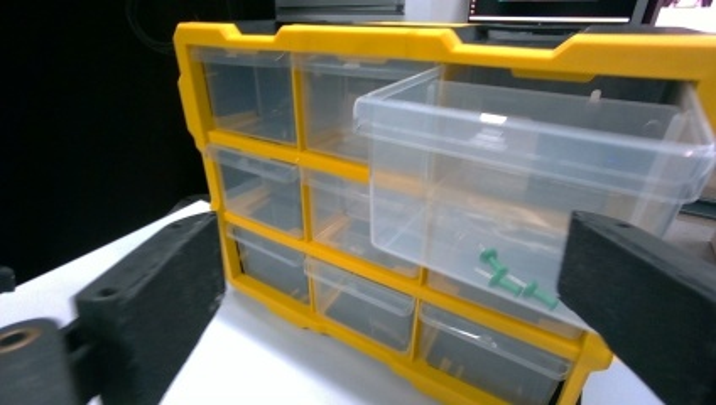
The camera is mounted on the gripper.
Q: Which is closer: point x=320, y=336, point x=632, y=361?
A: point x=632, y=361
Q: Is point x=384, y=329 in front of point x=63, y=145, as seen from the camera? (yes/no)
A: yes
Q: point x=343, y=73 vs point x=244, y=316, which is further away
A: point x=244, y=316
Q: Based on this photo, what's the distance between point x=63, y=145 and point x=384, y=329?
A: about 132.1 cm
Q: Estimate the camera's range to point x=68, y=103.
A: about 116.6 cm
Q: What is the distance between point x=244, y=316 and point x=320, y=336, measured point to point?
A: about 9.9 cm
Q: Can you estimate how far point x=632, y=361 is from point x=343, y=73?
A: about 22.7 cm
